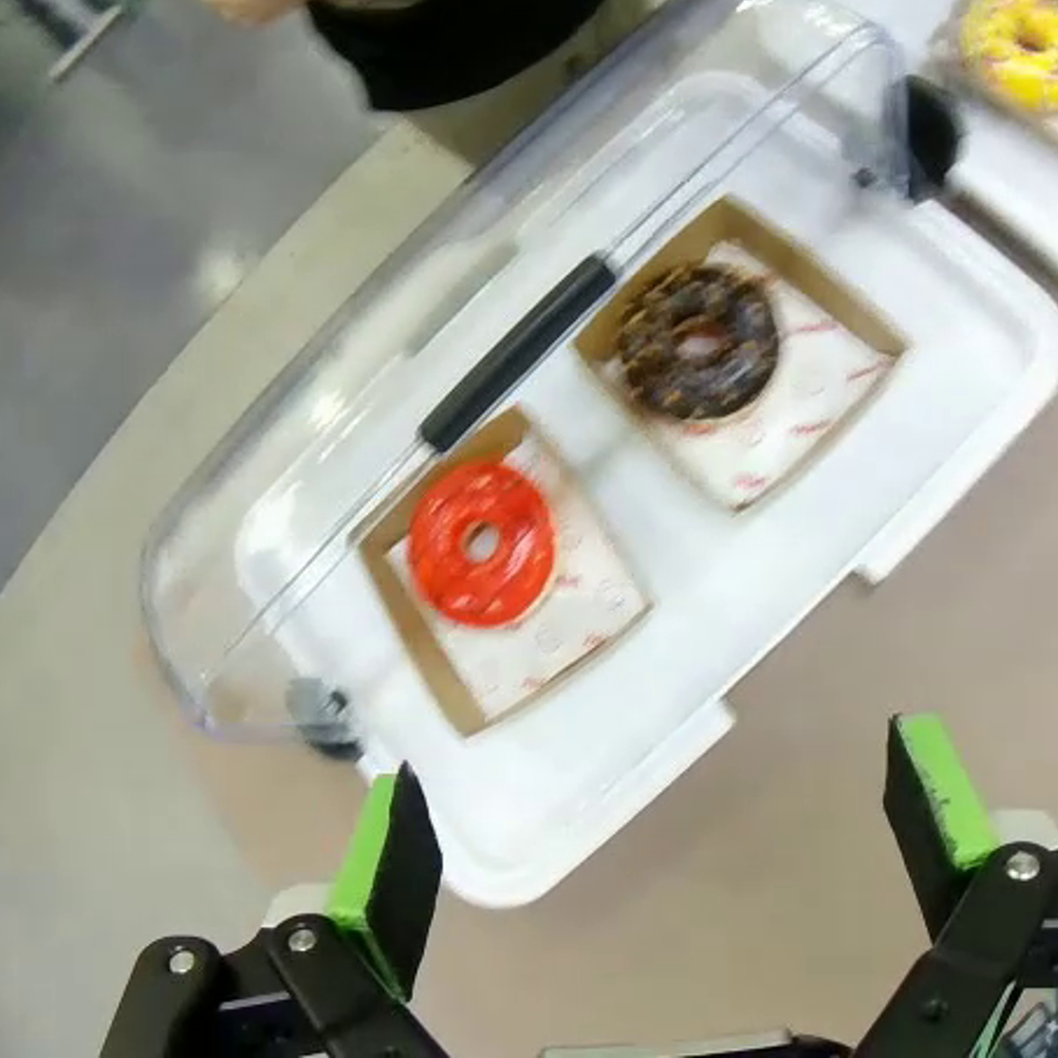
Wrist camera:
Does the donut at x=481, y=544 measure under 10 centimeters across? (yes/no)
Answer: Yes
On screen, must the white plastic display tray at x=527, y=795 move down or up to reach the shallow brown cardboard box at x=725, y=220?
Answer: Up
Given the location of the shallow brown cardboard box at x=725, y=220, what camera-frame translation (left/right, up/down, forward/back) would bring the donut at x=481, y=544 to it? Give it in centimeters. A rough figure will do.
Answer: Right by 14 centimeters; up by 19 centimeters; back by 0 centimeters
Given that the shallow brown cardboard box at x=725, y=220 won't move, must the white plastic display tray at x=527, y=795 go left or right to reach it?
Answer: Right
